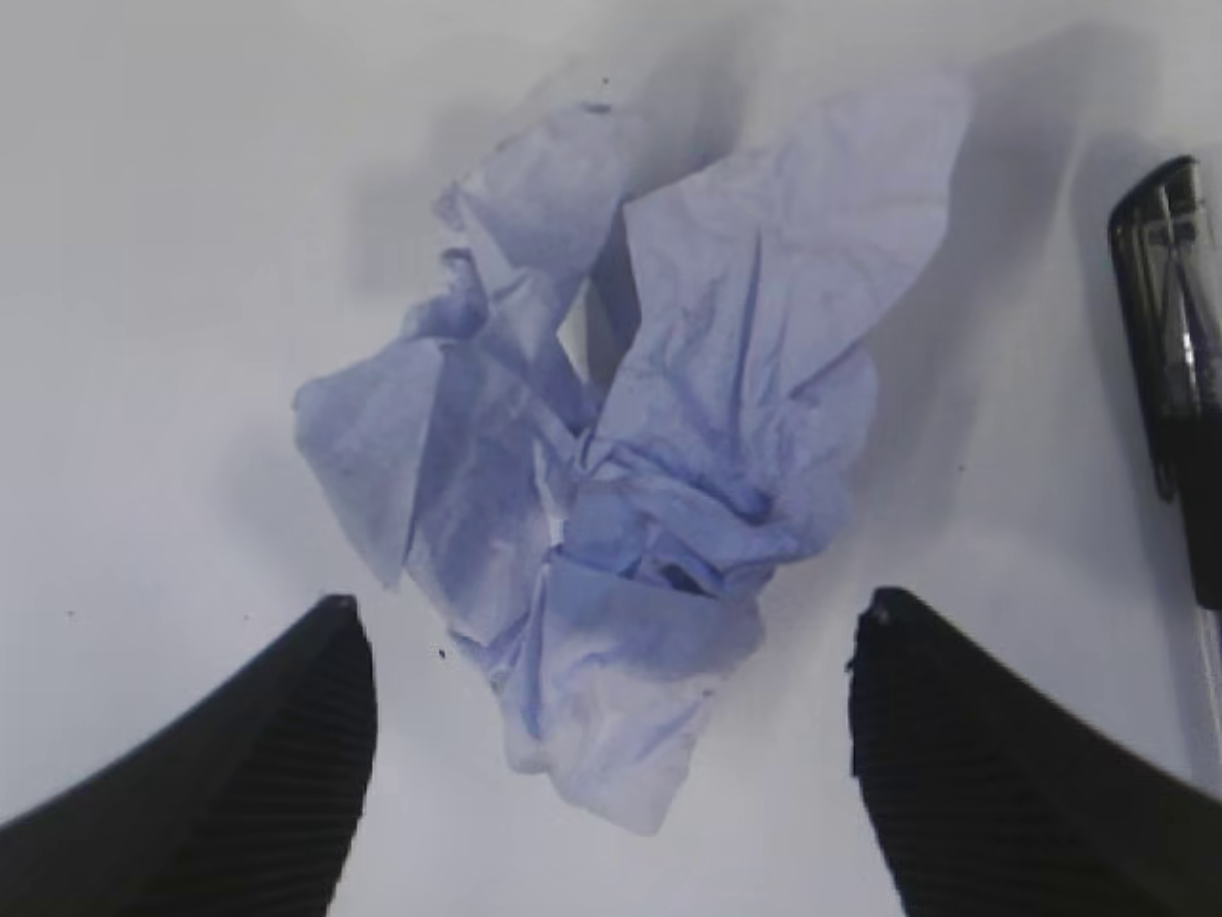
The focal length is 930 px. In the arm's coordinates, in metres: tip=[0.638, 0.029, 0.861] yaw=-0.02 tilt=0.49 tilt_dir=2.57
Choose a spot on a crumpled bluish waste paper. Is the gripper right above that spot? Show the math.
Crumpled bluish waste paper: at (632, 480)
Going straight down, the gripper lands at: (643, 586)
Offset right in the image ≈ -0.002 m
Offset up in the image ≈ 0.015 m
Image right, in the arm's axes = (cos(yaw), sin(yaw)) = (cos(-0.02), sin(-0.02)) = (1.000, -0.020)
Image up, in the arm's axes = (-sin(yaw), cos(yaw)) = (0.020, 1.000)
Move = offset right · image right + offset up · image up = -0.002 · (1.000, -0.020) + 0.015 · (0.020, 1.000) = (-0.002, 0.015) m
New position = tip + move = (0.638, 0.029) + (-0.002, 0.015) = (0.636, 0.044) m
Distance to move = √((-0.002)² + 0.015²) = 0.015 m
Lined up (within 0.02 m)? 0.015 < 0.02, so yes
